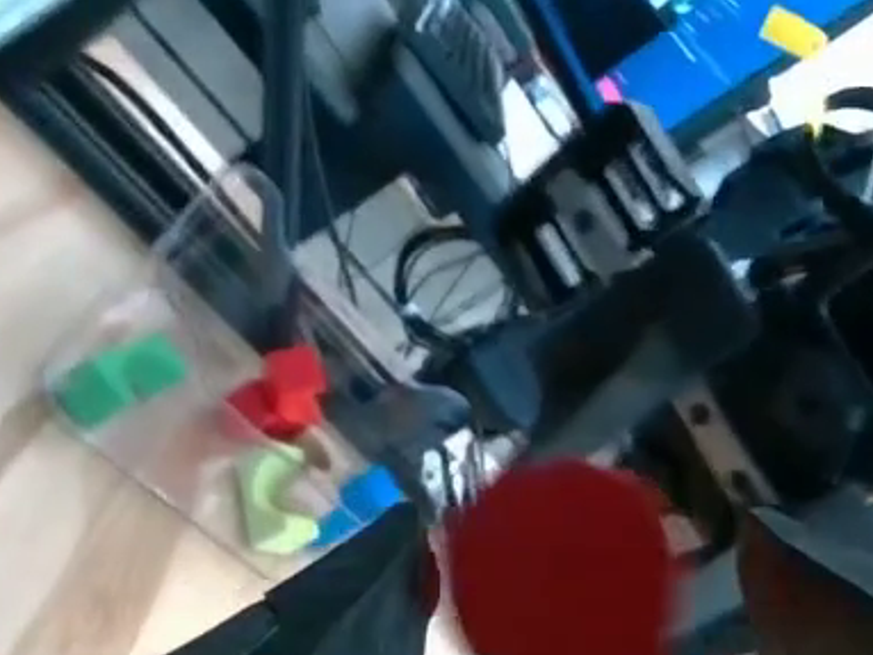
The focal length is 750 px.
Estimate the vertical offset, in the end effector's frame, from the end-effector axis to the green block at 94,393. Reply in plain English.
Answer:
Shift 6.7 cm down.
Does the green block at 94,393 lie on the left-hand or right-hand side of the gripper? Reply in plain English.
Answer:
Looks like left.
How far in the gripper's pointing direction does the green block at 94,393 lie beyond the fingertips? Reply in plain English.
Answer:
Roughly 25.2 cm.
